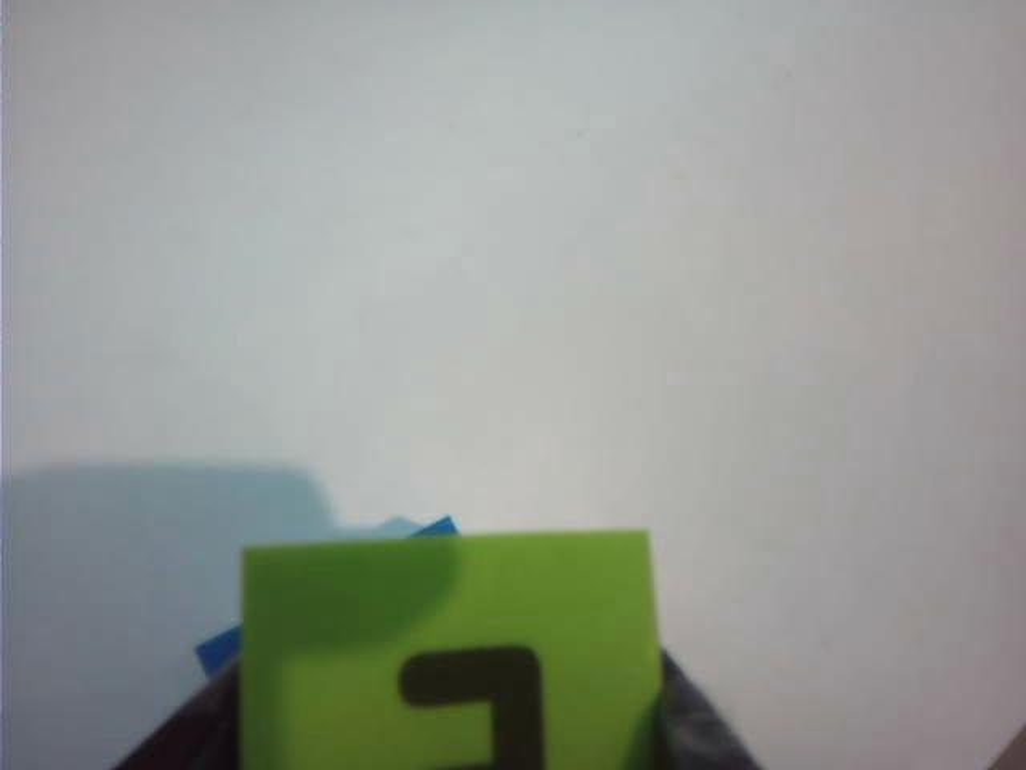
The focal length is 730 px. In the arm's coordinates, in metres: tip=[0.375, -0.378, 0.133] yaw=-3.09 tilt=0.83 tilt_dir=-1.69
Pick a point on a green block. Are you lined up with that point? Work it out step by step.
Green block: pixel (489, 650)
Where the gripper would land if it went straight down: (455, 678)
Error right in the picture ≈ 0.002 m
Error up in the picture ≈ 0.004 m
Picture right, in the arm's axes = (cos(yaw), sin(yaw)) = (cos(-3.09), sin(-3.09)) = (-0.999, -0.052)
Picture up, in the arm's axes = (-sin(yaw), cos(yaw)) = (0.052, -0.999)
Move = error right × picture right + error up × picture up = 0.002 × (-0.999, -0.052) + 0.004 × (0.052, -0.999) = (-0.002, -0.004) m
Target = tip + move = (0.375, -0.378) + (-0.002, -0.004) = (0.373, -0.382) m
Length of the move = √((-0.002)² + (-0.004)²) = 0.004 m
Lined up (within 0.02 m)? 0.004 < 0.02, so yes
